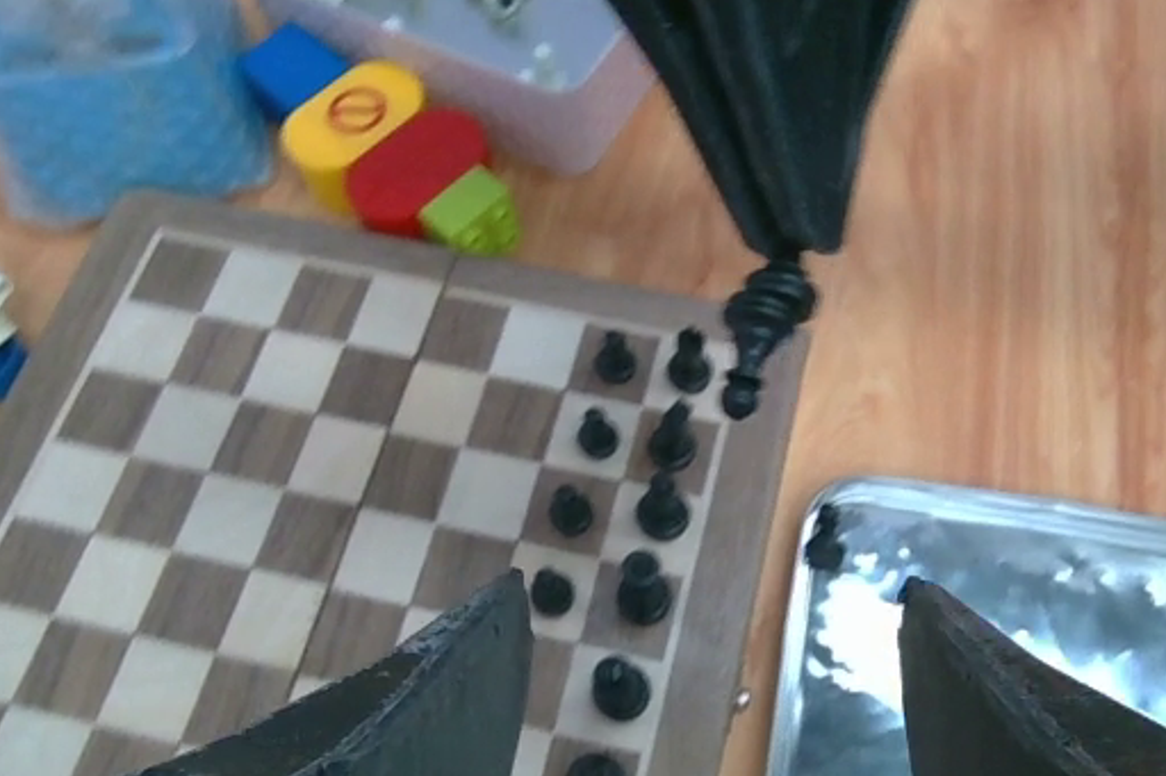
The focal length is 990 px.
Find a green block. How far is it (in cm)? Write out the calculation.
Pixel: (467, 219)
Endpoints: (449, 189), (502, 254)
Apparent size = sqrt((502 - 449)**2 + (254 - 189)**2) = 84 px
Physical size ~ 3.3 cm
Distance = focal length * physical size / apparent size = 990 * 3.3 / 84 = 38.9 cm
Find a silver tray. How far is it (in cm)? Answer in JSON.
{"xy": [1144, 601], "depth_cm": 37.0}
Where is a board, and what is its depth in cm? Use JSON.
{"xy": [274, 463], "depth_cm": 35.6}
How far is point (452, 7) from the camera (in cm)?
46.7
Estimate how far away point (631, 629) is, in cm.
33.8
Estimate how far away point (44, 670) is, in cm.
32.5
